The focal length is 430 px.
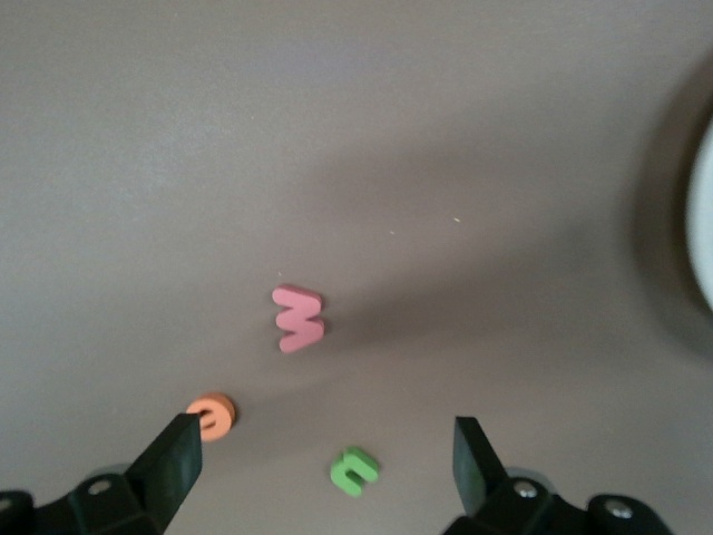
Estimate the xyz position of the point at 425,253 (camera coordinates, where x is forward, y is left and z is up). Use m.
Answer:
(0.225, -0.034, 0.008)

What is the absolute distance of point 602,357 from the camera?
240 millimetres

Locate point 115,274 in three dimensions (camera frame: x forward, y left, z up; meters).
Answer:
(0.227, 0.129, -0.003)

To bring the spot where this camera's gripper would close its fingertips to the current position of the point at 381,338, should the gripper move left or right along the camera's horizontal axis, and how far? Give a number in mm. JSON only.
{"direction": "right", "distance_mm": 23}

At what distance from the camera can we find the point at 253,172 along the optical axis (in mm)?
213

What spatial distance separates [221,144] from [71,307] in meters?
0.12

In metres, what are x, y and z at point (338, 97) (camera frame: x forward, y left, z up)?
(0.204, 0.010, 0.082)

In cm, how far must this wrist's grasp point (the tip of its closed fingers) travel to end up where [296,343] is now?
7.5

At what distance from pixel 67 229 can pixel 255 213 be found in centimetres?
9.8

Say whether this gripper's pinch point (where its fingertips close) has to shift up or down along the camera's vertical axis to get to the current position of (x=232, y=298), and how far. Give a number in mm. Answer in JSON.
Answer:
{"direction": "up", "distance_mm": 44}

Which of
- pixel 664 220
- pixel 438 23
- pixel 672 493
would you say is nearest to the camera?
pixel 438 23

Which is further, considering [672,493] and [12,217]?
[672,493]

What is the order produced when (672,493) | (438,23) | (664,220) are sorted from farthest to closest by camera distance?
(672,493) > (664,220) > (438,23)

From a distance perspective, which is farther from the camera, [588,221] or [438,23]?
[588,221]

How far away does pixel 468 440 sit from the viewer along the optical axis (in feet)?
0.42

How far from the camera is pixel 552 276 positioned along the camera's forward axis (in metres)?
0.23

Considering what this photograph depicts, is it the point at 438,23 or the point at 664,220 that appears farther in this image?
the point at 664,220

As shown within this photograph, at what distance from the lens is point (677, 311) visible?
0.23 metres

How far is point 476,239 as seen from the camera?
22.3cm

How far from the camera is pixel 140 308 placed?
0.23 m

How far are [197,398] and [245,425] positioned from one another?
0.03 metres

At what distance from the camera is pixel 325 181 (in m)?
0.21

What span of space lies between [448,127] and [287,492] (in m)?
0.23

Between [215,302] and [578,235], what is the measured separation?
19.4 centimetres

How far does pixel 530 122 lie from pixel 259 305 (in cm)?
16.6

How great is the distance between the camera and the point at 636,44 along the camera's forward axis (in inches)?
7.80

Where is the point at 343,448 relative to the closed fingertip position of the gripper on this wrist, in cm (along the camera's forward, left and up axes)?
(9.3, -0.1, -4.7)
